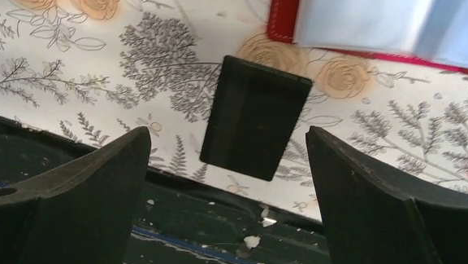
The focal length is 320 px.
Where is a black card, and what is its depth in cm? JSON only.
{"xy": [258, 103], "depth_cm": 19.6}
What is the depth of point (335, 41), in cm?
15.3
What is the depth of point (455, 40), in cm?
14.8
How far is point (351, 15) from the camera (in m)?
0.15
